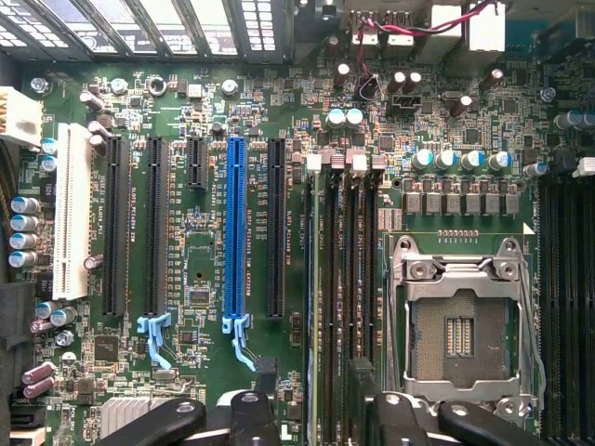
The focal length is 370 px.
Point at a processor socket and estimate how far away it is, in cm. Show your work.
Pixel: (460, 325)
Opposite edges: (407, 321), (521, 315)
Span in the image = √((521 − 407)² + (321 − 315)²) = 114 px
True span ≈ 6.1 cm
Depth = focal length × true span ÷ span in the image = 370 × 6.1 ÷ 114 = 19.8 cm
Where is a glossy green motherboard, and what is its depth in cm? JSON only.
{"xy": [205, 371], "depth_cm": 18.9}
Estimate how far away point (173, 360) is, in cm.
18.9
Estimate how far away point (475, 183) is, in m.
0.194
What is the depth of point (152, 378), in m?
0.188
